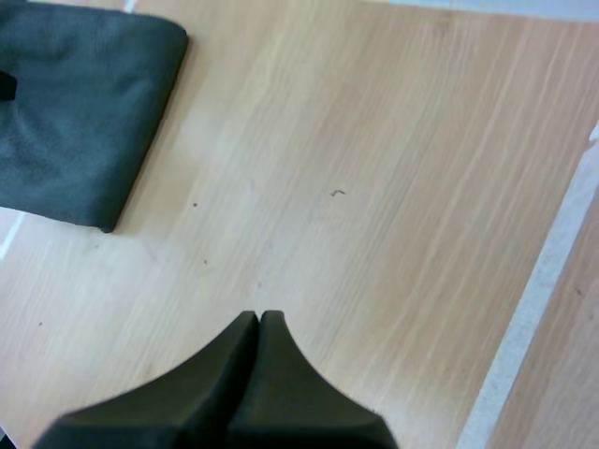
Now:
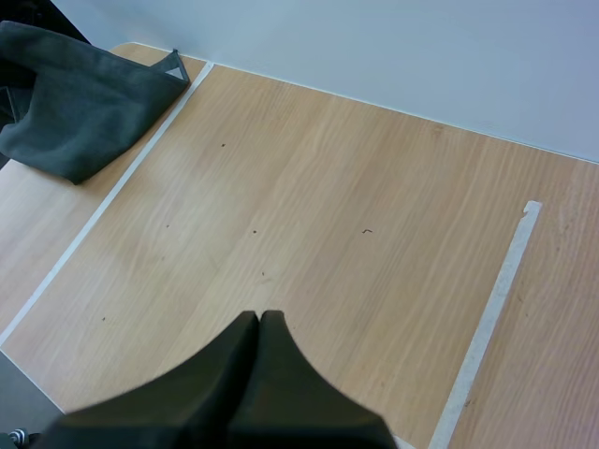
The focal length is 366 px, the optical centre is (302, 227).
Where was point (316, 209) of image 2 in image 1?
[271, 165]
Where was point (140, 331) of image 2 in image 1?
[77, 337]
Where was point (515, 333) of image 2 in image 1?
[568, 349]
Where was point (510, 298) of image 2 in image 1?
[561, 291]
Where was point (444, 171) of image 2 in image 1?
[453, 87]
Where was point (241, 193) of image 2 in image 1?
[179, 152]
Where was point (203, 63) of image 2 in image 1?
out of view
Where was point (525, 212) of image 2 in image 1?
[592, 141]
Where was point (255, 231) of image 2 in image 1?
[196, 203]
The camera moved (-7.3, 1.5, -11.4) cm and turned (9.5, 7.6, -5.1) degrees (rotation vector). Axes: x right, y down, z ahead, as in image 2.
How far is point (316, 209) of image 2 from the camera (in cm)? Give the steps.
In image 1: (271, 165)
Lens distortion: small
Without the rotation = (271, 165) rotated by (-9.5, -7.6, 5.1) degrees = (225, 221)
Parallax in x = 225 - 316 = -91 px
Pixels from centre = 225 - 302 = -77 px
Depth = (focal length × move right - pixels from centre × move ahead) / parallax = (366 × (-7.3) - (-77) × (-11.4)) / (-91) = (-2671.8 - 877.8) / (-91) = -3549.6 / (-91) = 39.0 cm
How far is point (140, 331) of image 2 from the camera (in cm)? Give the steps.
In image 1: (77, 337)
Lens distortion: small
Without the rotation = (77, 337) rotated by (-9.5, -7.6, 5.1) degrees = (-29, 396)
Parallax in x = -29 - 140 = -169 px
Pixels from centre = -29 - 302 = -331 px
Depth = (focal length × move right - pixels from centre × move ahead) / parallax = (366 × (-7.3) - (-331) × (-11.4)) / (-169) = (-2671.8 - 3773.4) / (-169) = -6445.2 / (-169) = 38.1 cm
